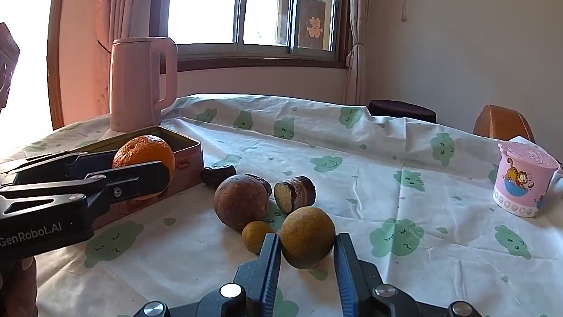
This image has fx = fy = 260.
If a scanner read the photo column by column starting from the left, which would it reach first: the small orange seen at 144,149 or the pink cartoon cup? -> the small orange
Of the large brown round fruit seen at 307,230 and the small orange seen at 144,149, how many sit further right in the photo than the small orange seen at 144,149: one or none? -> one
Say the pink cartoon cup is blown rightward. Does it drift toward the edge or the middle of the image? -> the edge
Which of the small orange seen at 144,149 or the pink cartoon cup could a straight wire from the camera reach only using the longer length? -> the pink cartoon cup
